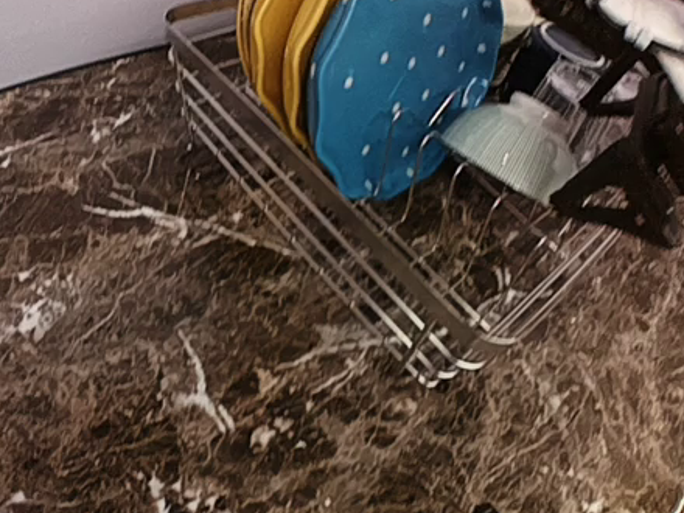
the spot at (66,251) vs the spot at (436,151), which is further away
Farther: the spot at (436,151)
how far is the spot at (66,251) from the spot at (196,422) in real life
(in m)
I'd say 0.149 m.
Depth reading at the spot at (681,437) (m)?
Maybe 0.350 m.
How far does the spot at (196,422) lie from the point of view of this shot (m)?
Depth: 0.286 m.
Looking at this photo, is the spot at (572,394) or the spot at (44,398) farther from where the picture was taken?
The spot at (572,394), I'd say.
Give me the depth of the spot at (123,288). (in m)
0.323 m.
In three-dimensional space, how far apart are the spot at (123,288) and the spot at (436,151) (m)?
Somewhere around 0.262 m.
